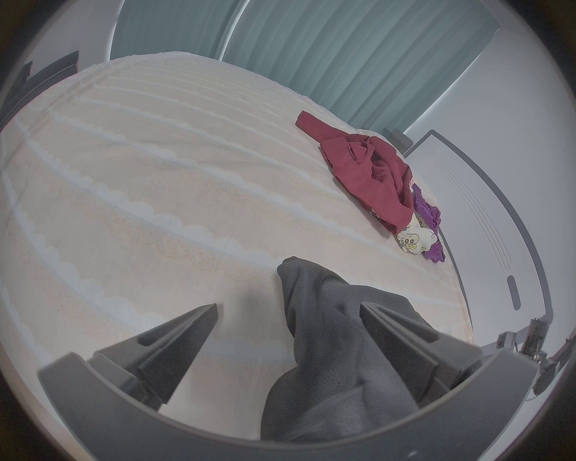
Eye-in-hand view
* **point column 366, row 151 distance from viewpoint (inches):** 11.3
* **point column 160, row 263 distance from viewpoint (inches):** 3.8
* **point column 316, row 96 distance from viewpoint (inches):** 41.8
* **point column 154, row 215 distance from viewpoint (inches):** 4.2
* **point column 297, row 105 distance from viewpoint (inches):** 21.7
